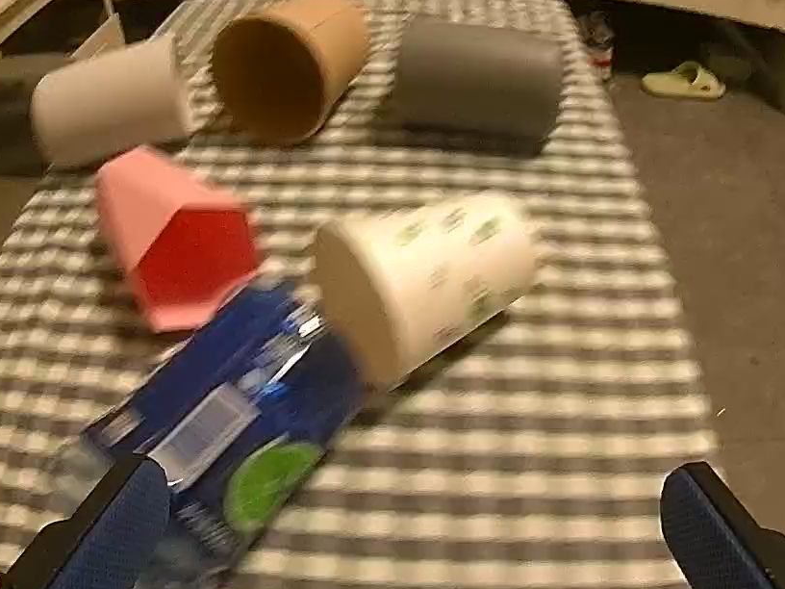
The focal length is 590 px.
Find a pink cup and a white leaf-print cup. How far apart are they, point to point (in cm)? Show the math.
Pink cup: pixel (176, 241), depth ≈ 24.4 cm
White leaf-print cup: pixel (427, 289), depth ≈ 22.0 cm
Difference in the image plane ≈ 11.1 cm
Depth difference = 24.4 − 22.0 = 2.4 cm
Straight-line distance = √(difference in the image plane² + depth difference²) = √(11.1² + 2.4²) = 11.4 cm
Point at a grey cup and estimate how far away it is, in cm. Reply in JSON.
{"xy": [475, 87], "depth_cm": 33.4}
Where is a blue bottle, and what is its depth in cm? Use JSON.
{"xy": [243, 423], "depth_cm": 17.7}
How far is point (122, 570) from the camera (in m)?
0.084
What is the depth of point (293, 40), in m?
0.385
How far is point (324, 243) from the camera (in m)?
0.239
